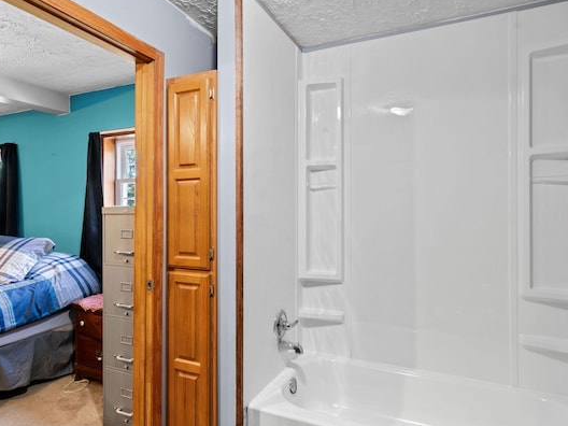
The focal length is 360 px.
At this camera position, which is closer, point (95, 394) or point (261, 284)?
point (261, 284)

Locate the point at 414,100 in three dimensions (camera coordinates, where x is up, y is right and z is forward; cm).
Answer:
(64, 74, 209)

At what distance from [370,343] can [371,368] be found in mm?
137

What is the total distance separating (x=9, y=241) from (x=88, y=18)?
298 cm

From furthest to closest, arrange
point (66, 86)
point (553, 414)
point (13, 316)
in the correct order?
point (66, 86)
point (13, 316)
point (553, 414)

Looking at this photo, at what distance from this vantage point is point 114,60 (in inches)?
111

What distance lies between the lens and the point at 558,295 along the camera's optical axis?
1.79 meters

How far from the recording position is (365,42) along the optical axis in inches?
86.2

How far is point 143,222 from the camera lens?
1.69 m

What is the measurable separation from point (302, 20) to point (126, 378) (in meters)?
2.32

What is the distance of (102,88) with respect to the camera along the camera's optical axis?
341cm

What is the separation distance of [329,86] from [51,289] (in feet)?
8.90

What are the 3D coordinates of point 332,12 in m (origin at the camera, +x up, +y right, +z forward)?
(1.05, 0.26, 1.93)

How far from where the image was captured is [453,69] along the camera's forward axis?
202cm

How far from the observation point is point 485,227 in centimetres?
195

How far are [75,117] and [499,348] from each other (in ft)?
13.1

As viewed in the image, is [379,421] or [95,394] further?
[95,394]

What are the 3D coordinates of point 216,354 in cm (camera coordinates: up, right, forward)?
(-65, -31, 166)

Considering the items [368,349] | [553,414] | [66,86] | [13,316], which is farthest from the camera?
[66,86]

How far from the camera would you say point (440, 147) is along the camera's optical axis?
2040mm

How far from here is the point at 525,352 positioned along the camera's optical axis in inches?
73.4

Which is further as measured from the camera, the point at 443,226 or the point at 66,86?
the point at 66,86

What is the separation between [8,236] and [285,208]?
353 cm
